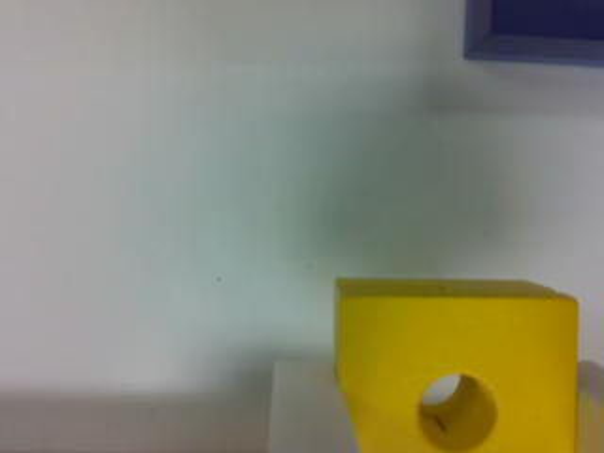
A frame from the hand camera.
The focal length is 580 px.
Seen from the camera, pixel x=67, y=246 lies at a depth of 0.192 m.
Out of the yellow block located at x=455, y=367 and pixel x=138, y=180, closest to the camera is the yellow block located at x=455, y=367.
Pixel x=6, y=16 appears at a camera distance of 0.188 m.
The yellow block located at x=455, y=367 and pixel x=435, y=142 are 0.093 m apart.
